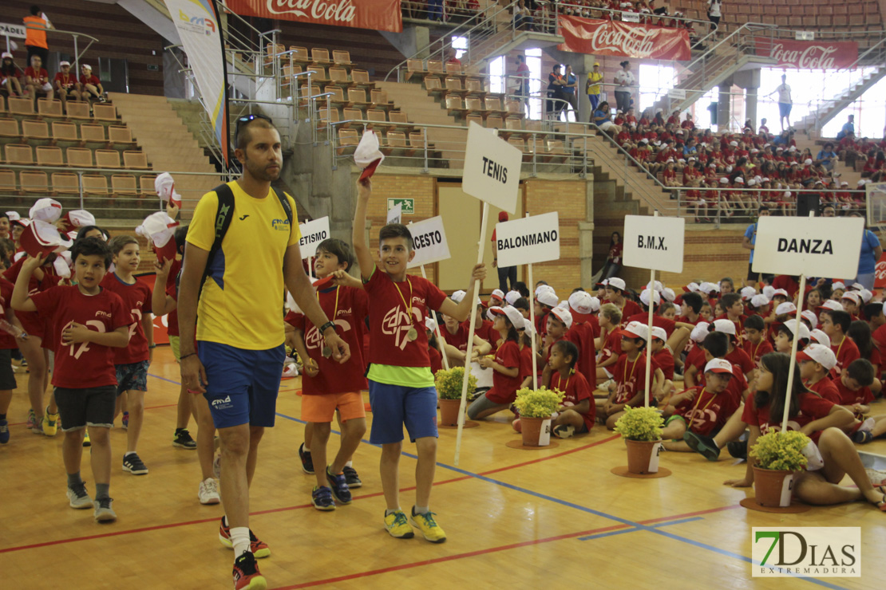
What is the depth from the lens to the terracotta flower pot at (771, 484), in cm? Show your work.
Opposite edges: (773, 469), (773, 507)
True span across the line of sight ≈ 25.1 cm
Span in pixels = 507 - 469 = 38 px
Focal length ≈ 770 px
Depth = focal length * true span / span in pixels = 770 * 25.1 / 38 = 508.6 cm
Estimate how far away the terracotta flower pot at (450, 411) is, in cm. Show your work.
Opposite edges: (449, 399), (449, 426)
True span across the line of sight ≈ 27.3 cm
Span in pixels = 426 - 399 = 27 px
Depth = focal length * true span / span in pixels = 770 * 27.3 / 27 = 778.6 cm
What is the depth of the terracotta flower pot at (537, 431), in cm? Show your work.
Opposite edges: (521, 431), (550, 431)
True span across the line of sight ≈ 26.3 cm
Span in pixels = 550 - 521 = 29 px
Depth = focal length * true span / span in pixels = 770 * 26.3 / 29 = 698.3 cm
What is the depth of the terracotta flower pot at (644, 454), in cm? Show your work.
Opposite edges: (642, 440), (642, 474)
True span across the line of sight ≈ 26.4 cm
Span in pixels = 474 - 440 = 34 px
Depth = focal length * true span / span in pixels = 770 * 26.4 / 34 = 597.9 cm
